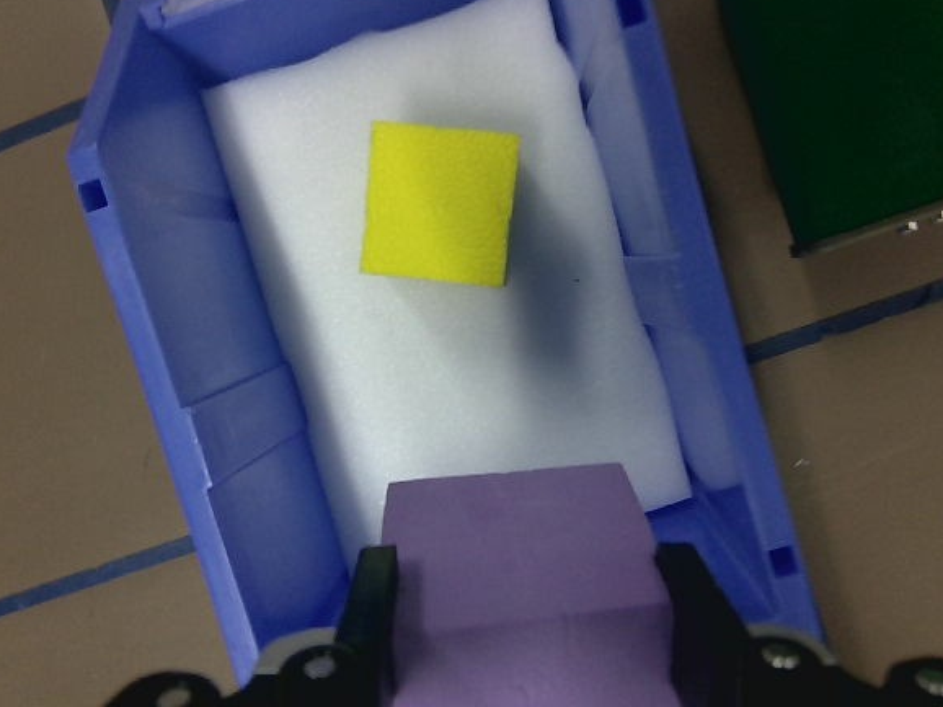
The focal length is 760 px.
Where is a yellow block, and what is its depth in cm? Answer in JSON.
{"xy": [441, 183], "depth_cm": 30.5}
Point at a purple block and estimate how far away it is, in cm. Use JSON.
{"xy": [532, 601], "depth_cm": 14.0}
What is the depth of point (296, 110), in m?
0.364
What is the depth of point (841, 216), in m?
0.313
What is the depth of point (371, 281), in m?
0.366
